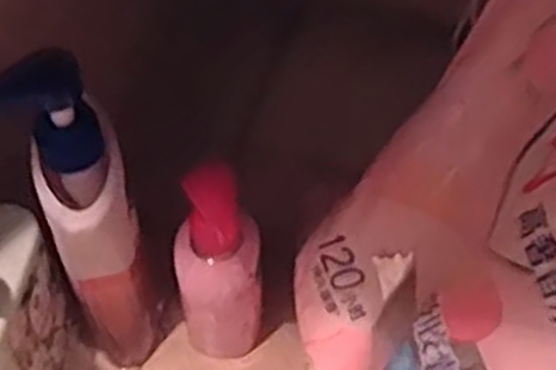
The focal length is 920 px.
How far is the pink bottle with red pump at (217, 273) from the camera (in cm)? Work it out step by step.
Opposite edges: (214, 161), (220, 360)
Physical size ~ 12.9 cm
Apparent size = sqrt((220 - 214)**2 + (360 - 161)**2) = 199 px
Distance from the camera = focal length * physical size / apparent size = 920 * 12.9 / 199 = 59.6 cm
